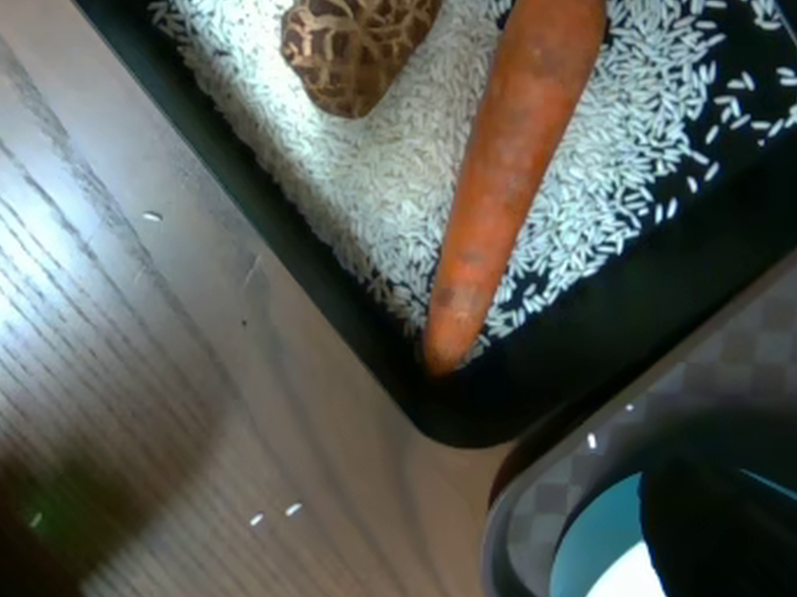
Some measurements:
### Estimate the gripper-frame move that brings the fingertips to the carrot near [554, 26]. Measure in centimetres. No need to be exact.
8 cm to the right, 3 cm up, 15 cm forward

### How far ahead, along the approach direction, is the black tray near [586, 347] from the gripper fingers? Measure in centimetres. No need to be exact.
Approx. 14 cm

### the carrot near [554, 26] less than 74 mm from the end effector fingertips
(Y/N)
N

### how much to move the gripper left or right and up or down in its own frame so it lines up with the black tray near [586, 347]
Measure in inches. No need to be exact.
4 in to the right, 3 in down

